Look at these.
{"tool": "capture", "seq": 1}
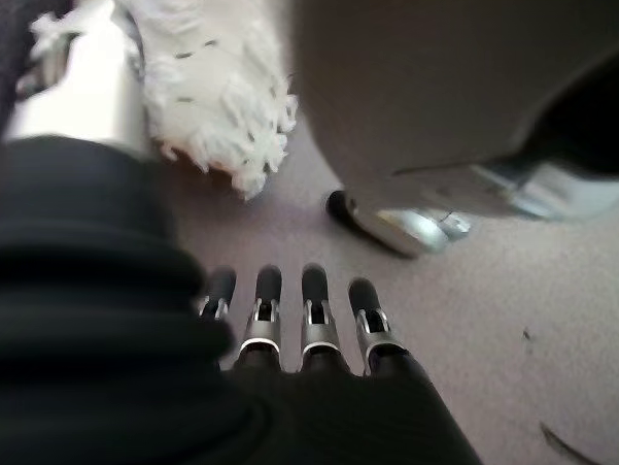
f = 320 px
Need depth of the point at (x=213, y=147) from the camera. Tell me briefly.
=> It's about 488 mm away.
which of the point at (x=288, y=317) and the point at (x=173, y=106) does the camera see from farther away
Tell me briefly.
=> The point at (x=288, y=317) lies farther out.
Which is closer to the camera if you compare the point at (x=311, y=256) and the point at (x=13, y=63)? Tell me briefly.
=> The point at (x=13, y=63), it seems.
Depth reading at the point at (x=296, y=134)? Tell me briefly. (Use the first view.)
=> About 608 mm from the camera.
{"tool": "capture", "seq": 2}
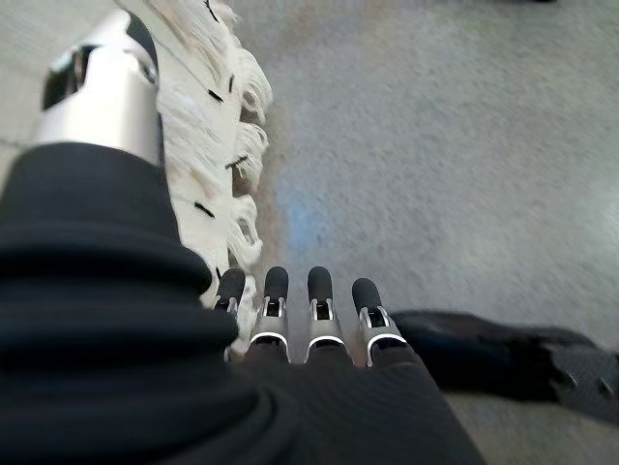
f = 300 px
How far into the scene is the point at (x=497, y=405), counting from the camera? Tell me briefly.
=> It's about 250 mm away.
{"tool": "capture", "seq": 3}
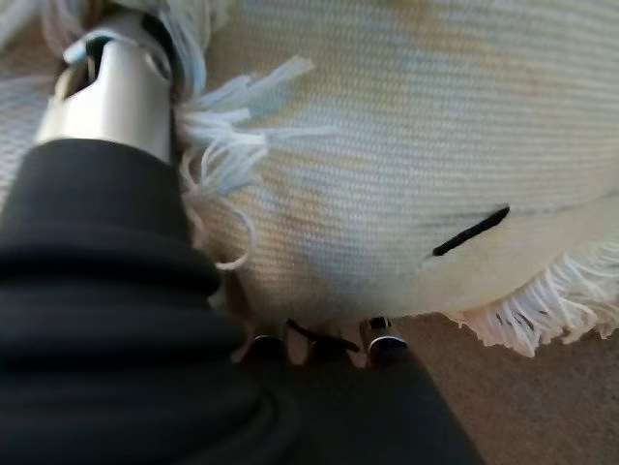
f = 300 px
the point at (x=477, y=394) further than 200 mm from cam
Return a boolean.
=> True
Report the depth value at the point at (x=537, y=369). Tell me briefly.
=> That's 236 mm.
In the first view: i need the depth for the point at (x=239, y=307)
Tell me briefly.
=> About 613 mm from the camera.
